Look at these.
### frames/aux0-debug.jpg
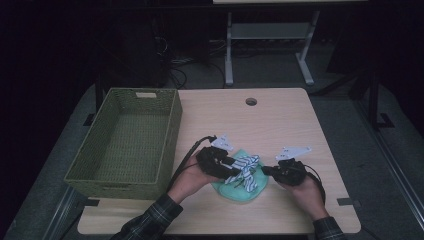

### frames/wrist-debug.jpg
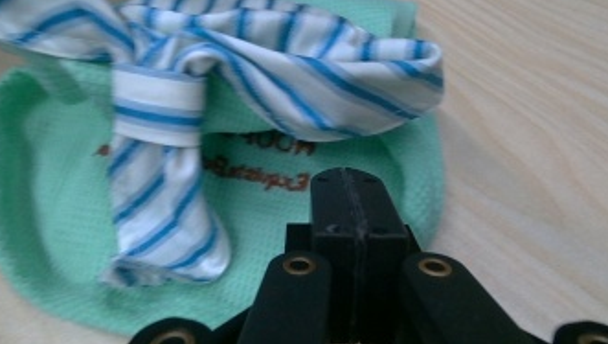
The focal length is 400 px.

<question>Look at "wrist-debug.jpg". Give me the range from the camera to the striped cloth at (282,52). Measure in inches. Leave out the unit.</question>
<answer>4.4</answer>
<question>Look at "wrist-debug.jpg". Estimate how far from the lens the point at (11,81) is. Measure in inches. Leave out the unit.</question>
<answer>6.5</answer>
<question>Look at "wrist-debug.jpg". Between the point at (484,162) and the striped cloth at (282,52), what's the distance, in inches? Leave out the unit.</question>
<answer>3.4</answer>
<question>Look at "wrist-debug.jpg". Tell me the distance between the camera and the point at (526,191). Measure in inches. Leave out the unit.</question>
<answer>5.5</answer>
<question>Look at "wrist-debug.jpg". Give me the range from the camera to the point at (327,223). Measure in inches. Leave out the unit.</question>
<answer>3.0</answer>
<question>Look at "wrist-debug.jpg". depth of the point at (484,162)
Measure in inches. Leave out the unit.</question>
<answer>5.8</answer>
